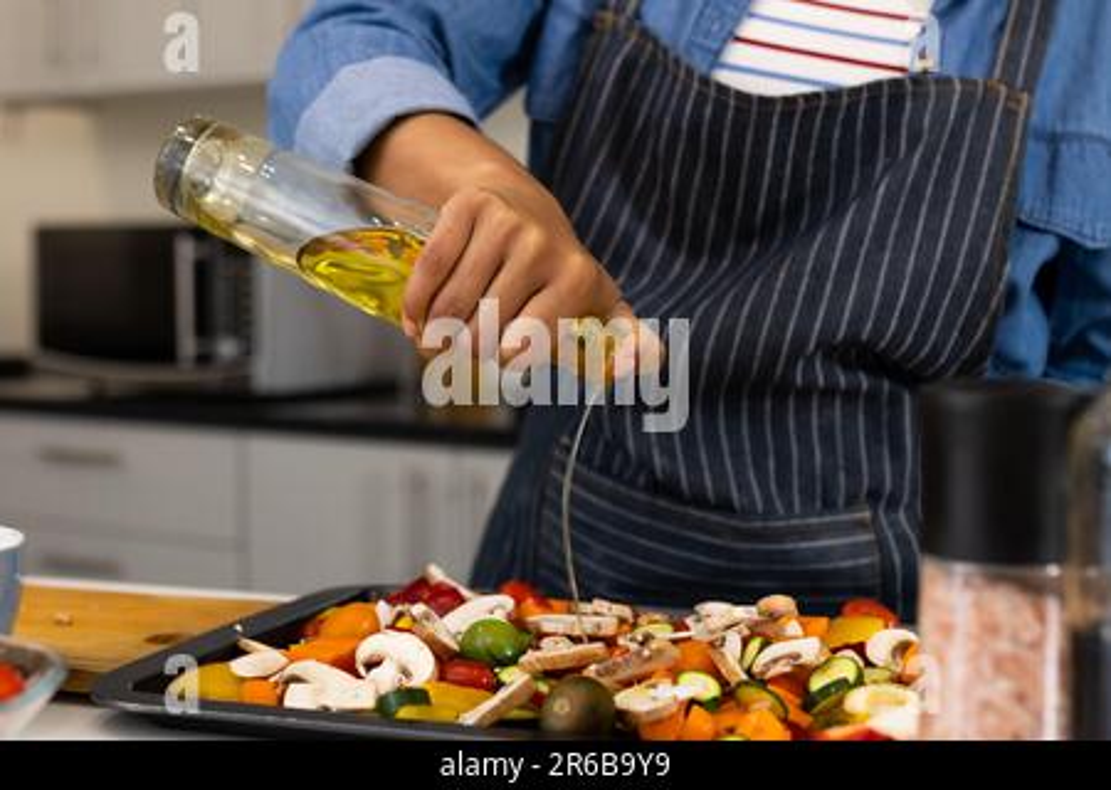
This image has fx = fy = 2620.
Q: What is the length of the olive oil in bottle @ (309,218) at its widest or tallest, whichever is longer?
A: 25 centimetres
Q: Does the grinder black cap @ (996,470) measure less than 3 centimetres from side to side? Reply YES or NO.
A: NO
Q: Measure the width of the salt grinder with pink salt @ (996,559) from the image.
A: 5 centimetres
Q: Compare the olive oil in bottle @ (309,218) with the grinder black cap @ (996,470): which one is closer to the camera?
A: The grinder black cap
Q: How wide is the olive oil in bottle @ (309,218) from the gripper's point of view?
A: 5 centimetres
